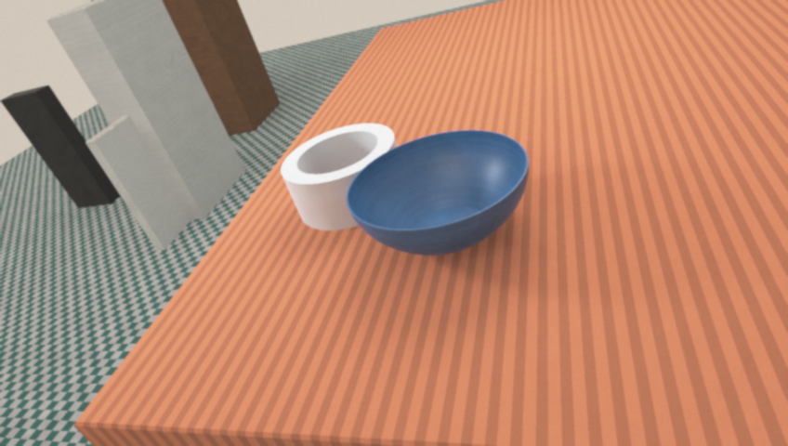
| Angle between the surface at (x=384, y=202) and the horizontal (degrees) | 50 deg |
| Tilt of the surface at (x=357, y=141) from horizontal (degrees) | 90 deg |
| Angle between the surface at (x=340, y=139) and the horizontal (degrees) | 89 deg |
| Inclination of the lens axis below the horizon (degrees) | 33 deg |
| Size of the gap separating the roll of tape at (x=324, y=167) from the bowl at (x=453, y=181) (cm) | 0.5 centimetres |
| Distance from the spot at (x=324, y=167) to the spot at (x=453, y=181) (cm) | 14.1 centimetres |
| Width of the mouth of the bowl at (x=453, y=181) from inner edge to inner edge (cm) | 13.0 centimetres |
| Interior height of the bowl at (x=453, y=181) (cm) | 4.9 centimetres |
